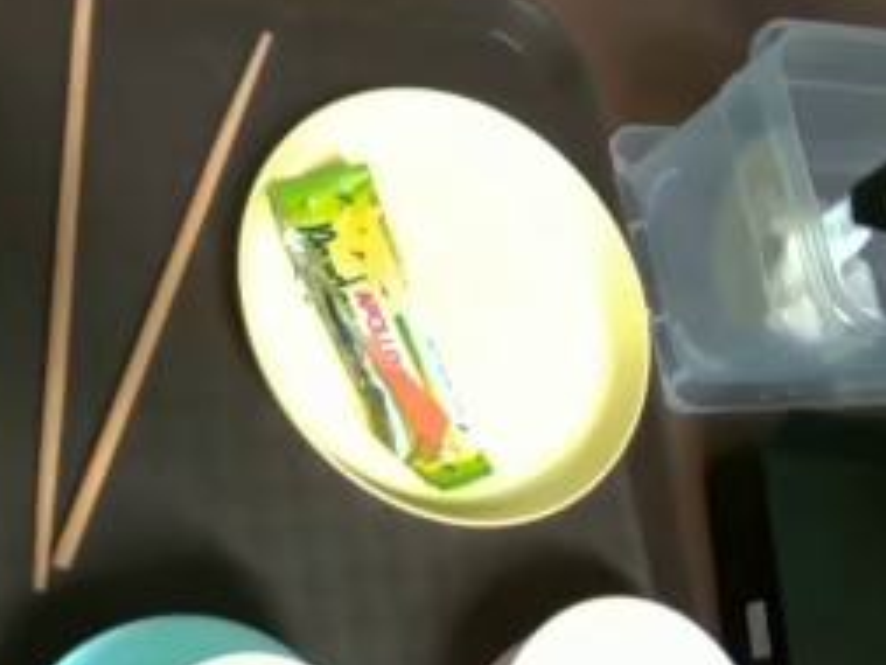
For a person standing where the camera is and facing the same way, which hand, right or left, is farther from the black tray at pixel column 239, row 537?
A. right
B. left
A
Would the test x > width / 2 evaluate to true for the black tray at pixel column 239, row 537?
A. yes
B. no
B
